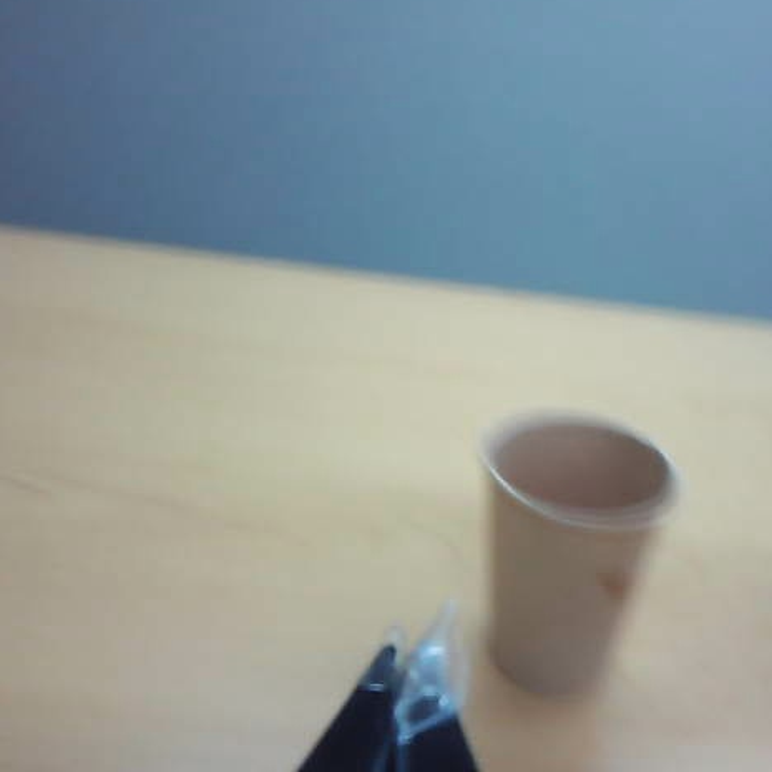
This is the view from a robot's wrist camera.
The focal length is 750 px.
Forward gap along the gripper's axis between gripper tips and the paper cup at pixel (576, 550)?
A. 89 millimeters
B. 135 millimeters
B
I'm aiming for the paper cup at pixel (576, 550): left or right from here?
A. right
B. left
A
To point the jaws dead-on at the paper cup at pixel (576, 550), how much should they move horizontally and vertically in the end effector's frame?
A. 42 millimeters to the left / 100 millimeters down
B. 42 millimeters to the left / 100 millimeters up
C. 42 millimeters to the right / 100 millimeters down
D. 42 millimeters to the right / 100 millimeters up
C
